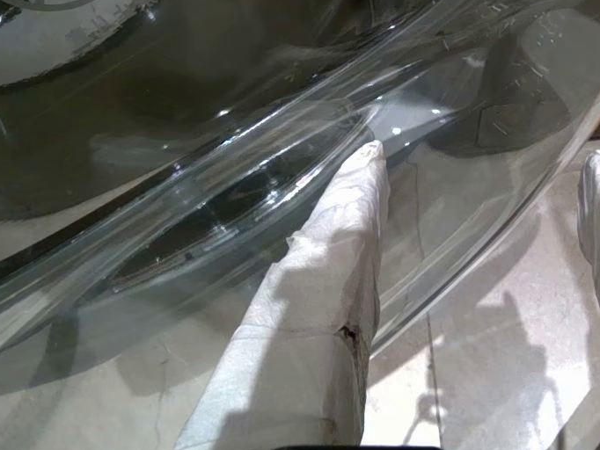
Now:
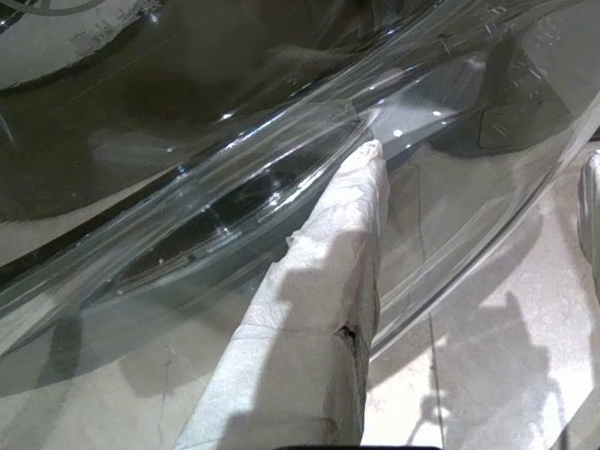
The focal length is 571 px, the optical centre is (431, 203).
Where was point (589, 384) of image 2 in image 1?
[586, 383]
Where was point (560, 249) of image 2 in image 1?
[558, 248]
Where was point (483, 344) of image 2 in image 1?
[481, 343]
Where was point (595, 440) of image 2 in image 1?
[593, 439]
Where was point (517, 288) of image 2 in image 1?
[515, 287]
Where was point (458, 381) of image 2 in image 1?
[456, 380]
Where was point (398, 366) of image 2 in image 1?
[395, 366]
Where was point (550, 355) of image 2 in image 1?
[548, 354]
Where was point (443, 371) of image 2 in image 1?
[441, 370]
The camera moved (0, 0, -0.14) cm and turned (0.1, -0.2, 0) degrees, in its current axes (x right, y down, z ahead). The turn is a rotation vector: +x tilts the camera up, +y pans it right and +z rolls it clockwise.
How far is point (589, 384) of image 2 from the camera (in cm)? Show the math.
Match in image 1: (586, 383)
Lens distortion: small
With the camera's turn undone = (586, 383) rotated by (-0.1, 0.2, 0) degrees = (588, 384)
Parallax in x = 588 - 589 = -1 px, too small to triangulate
Depth by eye ≈ 70.8 cm
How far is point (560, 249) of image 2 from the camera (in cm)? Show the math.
Match in image 1: (558, 248)
Lens distortion: small
With the camera's turn undone = (558, 248) rotated by (-0.1, 0.2, 0) degrees = (560, 249)
Parallax in x = 560 - 560 = 0 px, too small to triangulate
Depth by eye ≈ 76.9 cm
